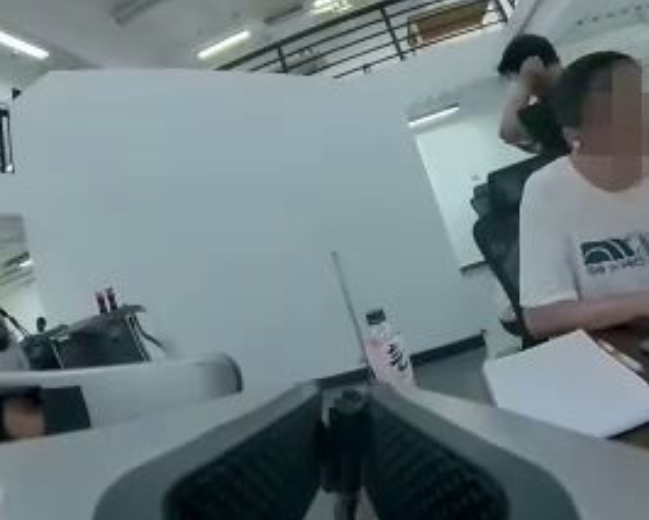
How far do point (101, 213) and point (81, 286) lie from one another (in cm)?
60.6

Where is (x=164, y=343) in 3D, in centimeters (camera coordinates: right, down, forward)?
(-120.7, 64.4, 272.3)

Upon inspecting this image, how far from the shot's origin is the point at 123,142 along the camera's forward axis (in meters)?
2.648

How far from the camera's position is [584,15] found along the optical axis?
101.87 inches

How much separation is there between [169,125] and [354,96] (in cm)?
144.3

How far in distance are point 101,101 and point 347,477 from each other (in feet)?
11.277

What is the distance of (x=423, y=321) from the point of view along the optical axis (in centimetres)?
261.3

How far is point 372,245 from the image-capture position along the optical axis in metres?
2.606

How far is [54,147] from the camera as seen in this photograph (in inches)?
106.70

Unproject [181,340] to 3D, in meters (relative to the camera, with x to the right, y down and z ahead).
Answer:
(-1.067, 0.616, 2.716)

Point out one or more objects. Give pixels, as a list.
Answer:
- pen (342, 506)

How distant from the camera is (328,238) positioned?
8.580ft

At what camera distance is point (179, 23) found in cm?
518.4

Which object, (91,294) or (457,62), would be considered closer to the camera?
(91,294)

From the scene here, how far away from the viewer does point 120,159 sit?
8.703 feet

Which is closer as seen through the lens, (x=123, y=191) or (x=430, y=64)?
(x=123, y=191)

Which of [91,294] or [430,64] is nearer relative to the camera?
[91,294]

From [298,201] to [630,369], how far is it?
7.620ft
